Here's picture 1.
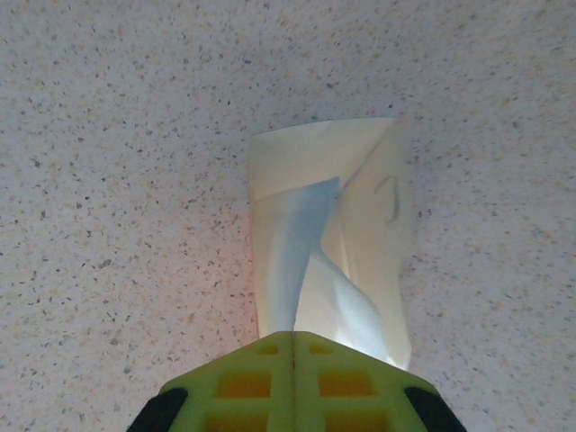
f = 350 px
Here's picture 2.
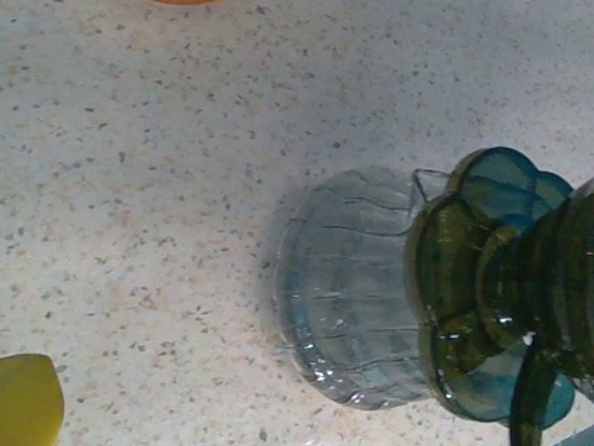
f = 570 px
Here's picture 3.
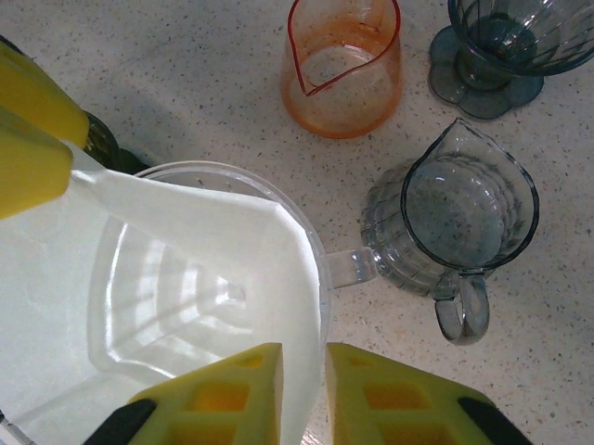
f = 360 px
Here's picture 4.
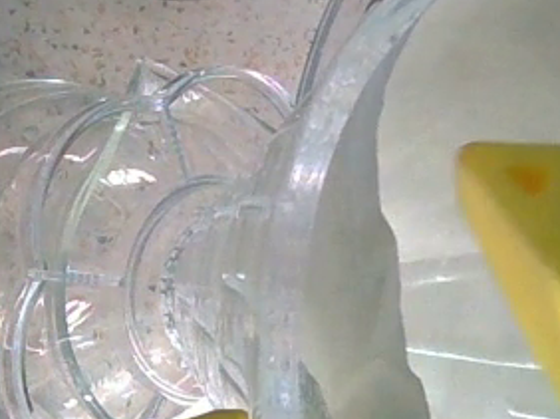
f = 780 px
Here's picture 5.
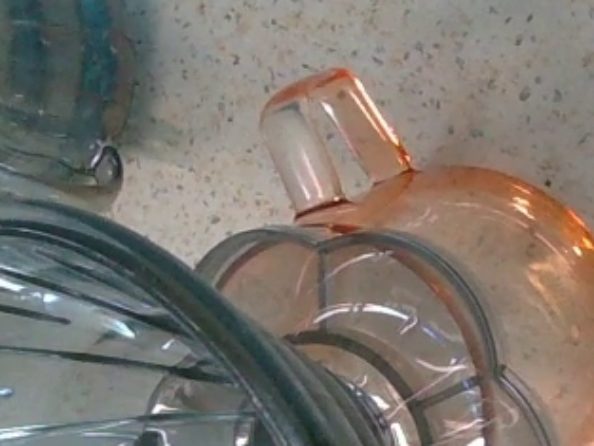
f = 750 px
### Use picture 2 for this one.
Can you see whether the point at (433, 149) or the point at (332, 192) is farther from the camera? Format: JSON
{"value": "point at (433, 149)"}

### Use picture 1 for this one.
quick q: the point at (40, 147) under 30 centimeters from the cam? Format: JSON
{"value": true}

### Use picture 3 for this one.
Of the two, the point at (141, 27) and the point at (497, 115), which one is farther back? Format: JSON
{"value": "point at (141, 27)"}

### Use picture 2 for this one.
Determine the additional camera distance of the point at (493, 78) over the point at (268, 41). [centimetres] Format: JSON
{"value_cm": 7.7}

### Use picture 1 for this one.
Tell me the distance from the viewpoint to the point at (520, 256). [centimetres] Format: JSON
{"value_cm": 23.1}

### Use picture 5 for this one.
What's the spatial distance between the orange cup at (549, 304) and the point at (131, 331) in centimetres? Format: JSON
{"value_cm": 12.9}

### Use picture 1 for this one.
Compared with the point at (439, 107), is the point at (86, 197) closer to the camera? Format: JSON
{"value": true}

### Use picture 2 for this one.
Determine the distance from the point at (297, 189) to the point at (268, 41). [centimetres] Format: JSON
{"value_cm": 7.2}

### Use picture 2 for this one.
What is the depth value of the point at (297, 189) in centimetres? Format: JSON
{"value_cm": 26.9}

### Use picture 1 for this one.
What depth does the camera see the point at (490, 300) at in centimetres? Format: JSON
{"value_cm": 22.4}

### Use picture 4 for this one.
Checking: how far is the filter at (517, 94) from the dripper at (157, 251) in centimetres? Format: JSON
{"value_cm": 16.3}

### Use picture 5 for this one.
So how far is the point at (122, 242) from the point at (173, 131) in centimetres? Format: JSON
{"value_cm": 21.7}

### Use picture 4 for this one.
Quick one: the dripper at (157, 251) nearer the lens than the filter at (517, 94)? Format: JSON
{"value": false}

